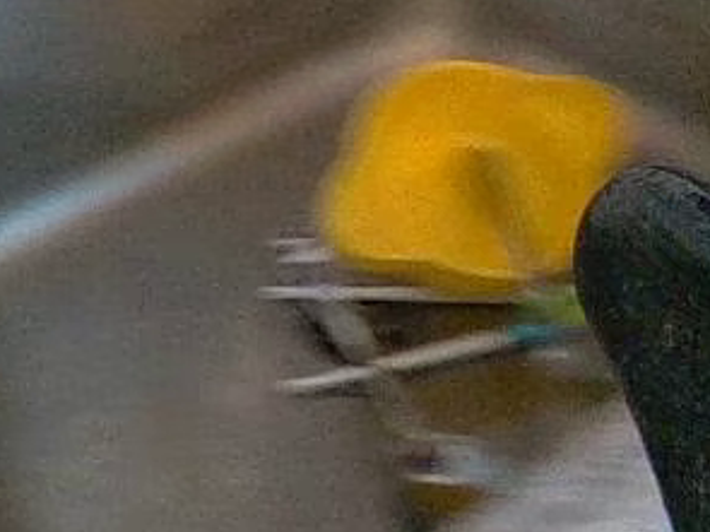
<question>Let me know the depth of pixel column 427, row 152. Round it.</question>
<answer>43 cm</answer>
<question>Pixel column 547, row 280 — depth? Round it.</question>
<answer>42 cm</answer>
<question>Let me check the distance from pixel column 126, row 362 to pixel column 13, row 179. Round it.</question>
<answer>11 cm</answer>
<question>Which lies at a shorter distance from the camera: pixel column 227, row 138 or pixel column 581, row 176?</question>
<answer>Pixel column 581, row 176</answer>
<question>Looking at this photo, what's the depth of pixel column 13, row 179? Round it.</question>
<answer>44 cm</answer>
